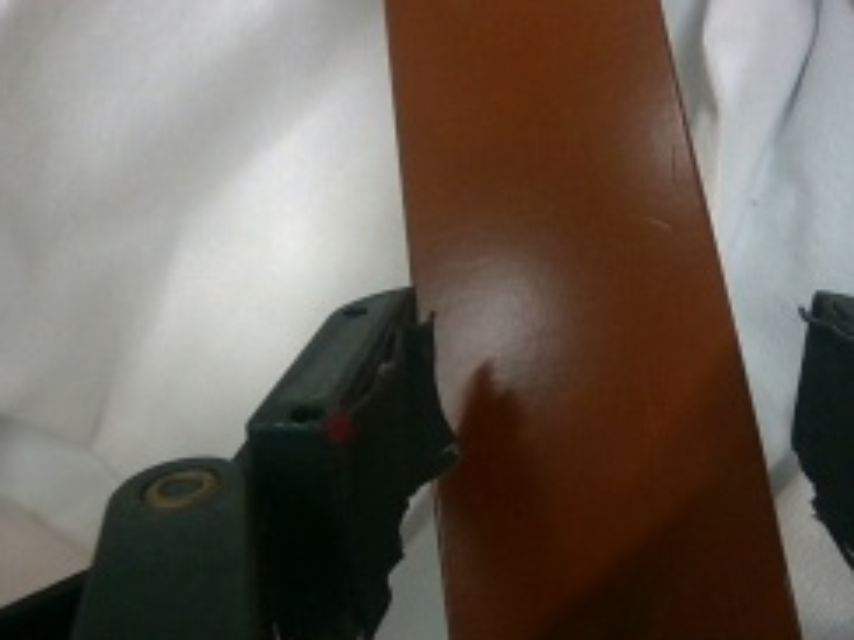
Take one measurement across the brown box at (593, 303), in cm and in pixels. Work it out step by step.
Real span ≈ 4.6 cm
Edge pixels: (437, 320), (722, 290)
Apparent span = √((722 - 437)² + (320 - 290)²) = 287 px
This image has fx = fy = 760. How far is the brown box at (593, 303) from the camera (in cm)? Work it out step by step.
Distance from the camera = focal length · real span / apparent span = 760 · 4.6 / 287 = 12.2 cm
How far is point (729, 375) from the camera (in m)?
0.105
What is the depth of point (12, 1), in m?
0.157
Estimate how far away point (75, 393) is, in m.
0.186
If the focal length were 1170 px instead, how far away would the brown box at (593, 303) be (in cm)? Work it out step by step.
Distance from the camera = focal length · real span / apparent span = 1170 · 4.6 / 287 = 18.8 cm
